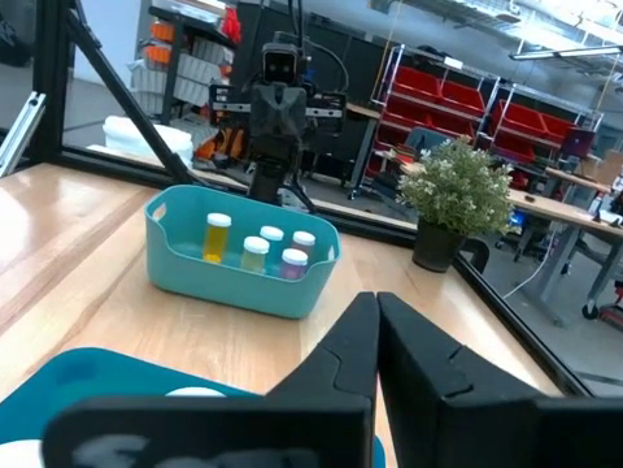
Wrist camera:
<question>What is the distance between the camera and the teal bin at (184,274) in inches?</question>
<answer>16.1 in</answer>
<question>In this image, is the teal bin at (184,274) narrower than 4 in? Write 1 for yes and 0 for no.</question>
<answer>0</answer>
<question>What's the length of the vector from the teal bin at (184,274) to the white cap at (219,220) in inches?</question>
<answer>3.5 in</answer>
